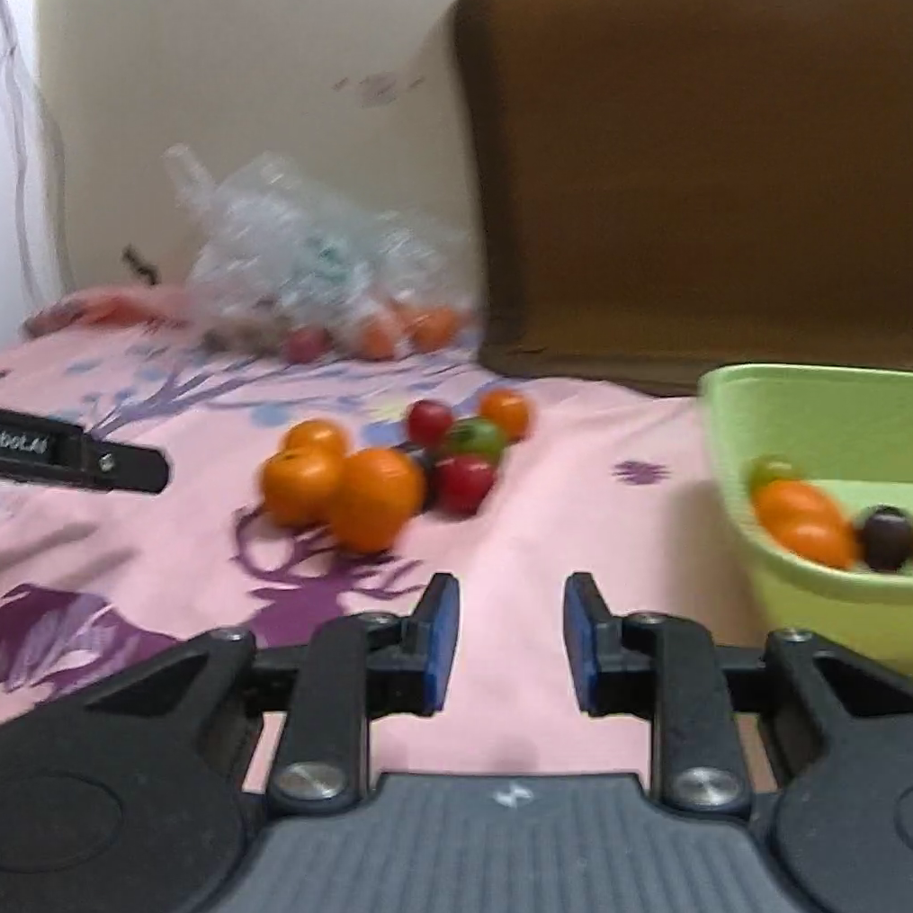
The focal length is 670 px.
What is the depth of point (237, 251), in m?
0.507
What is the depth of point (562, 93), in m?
0.437
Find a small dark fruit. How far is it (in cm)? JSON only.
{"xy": [885, 529], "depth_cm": 19.4}
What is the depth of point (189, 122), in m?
0.590
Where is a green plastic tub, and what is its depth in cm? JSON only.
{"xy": [875, 435], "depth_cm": 28.1}
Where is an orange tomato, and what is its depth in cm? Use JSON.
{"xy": [300, 480], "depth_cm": 26.7}
